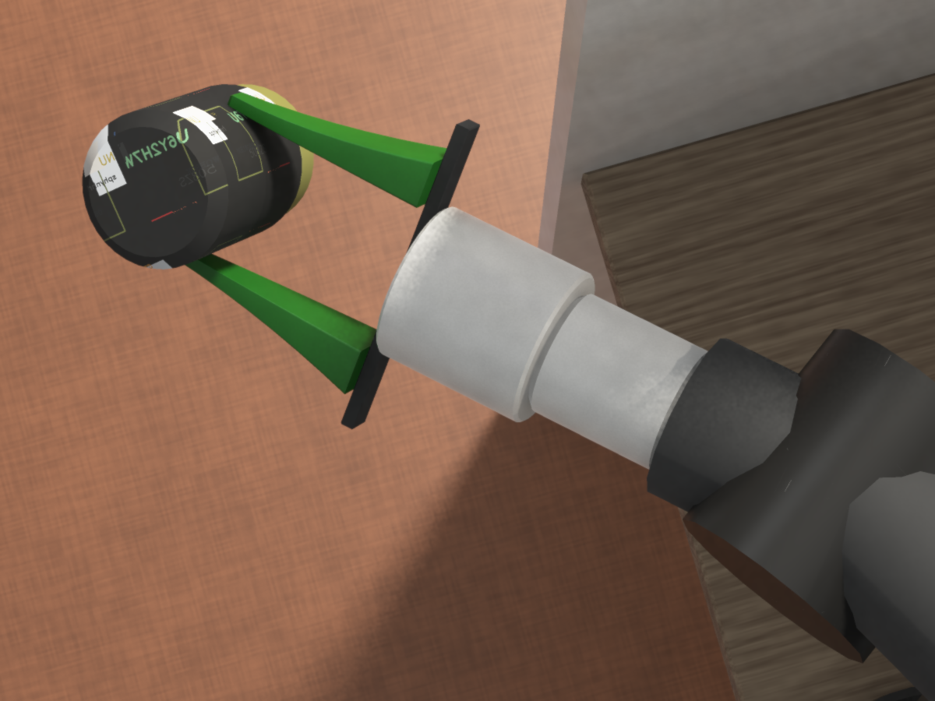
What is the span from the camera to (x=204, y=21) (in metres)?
2.432

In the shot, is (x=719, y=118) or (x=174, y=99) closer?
(x=174, y=99)

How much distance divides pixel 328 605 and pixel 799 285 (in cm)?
84.7

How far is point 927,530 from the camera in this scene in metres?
1.245

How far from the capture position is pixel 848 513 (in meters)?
1.265

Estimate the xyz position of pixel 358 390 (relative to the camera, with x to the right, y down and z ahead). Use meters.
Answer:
(-0.044, 0.016, 1.367)

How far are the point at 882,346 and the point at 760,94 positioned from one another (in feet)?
0.920

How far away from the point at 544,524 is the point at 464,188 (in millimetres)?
245

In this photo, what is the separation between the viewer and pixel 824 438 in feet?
4.179

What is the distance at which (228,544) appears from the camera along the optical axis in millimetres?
2379

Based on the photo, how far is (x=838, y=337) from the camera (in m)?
1.302

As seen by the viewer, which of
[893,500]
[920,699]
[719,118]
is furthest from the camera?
[719,118]

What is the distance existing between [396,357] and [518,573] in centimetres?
104.6

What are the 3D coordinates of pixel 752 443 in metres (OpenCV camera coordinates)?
(0.107, 0.035, 1.285)

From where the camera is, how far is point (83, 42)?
2.430 m

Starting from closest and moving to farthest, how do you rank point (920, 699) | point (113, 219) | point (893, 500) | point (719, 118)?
point (893, 500) < point (113, 219) < point (920, 699) < point (719, 118)

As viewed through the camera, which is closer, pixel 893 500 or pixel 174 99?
pixel 893 500

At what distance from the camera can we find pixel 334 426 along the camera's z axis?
2.391 metres

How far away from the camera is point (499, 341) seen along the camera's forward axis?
1312mm

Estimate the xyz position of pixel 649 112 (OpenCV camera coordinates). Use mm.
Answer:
(80, -105, 1502)

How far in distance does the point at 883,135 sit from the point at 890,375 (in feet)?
1.139

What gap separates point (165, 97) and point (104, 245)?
0.115 meters
